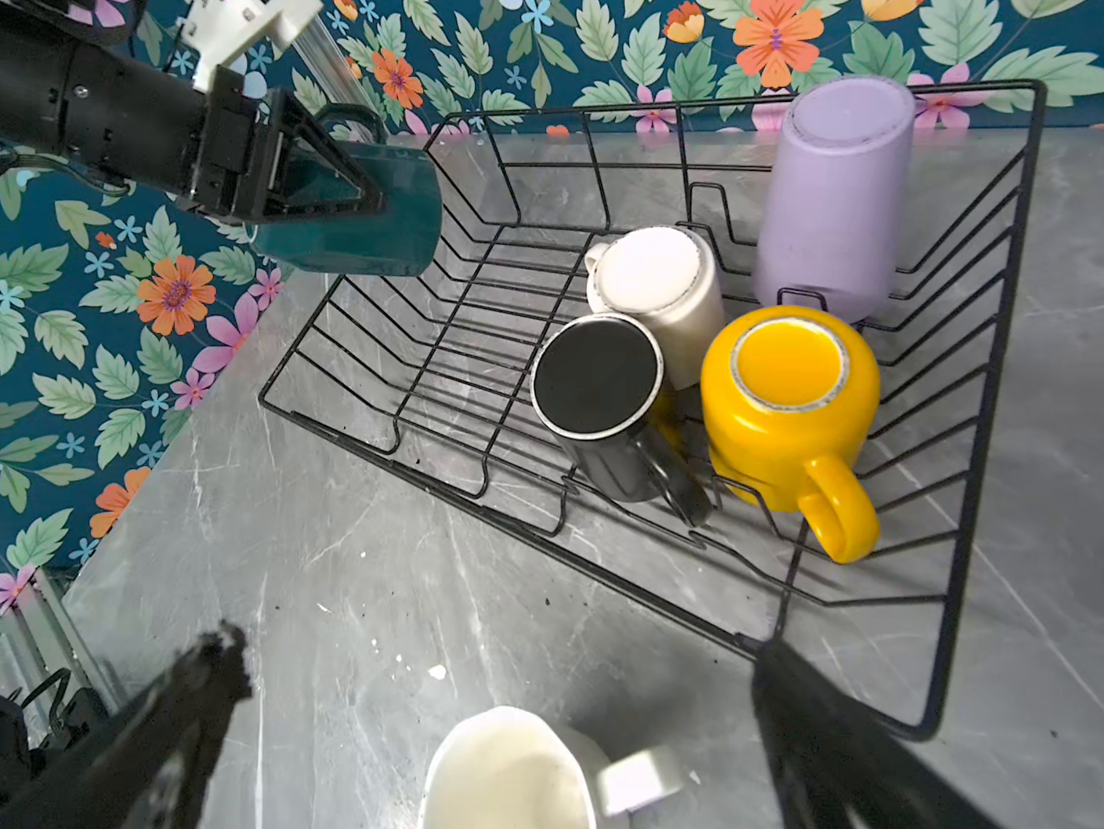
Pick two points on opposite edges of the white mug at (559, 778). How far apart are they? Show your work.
Physical span ~ 11.6 cm
Opposite edges: (427, 778), (681, 778)
Apparent span = 681 - 427 = 254 px
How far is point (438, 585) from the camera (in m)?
0.417
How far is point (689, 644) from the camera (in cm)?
32.8
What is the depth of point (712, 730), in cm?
30.2
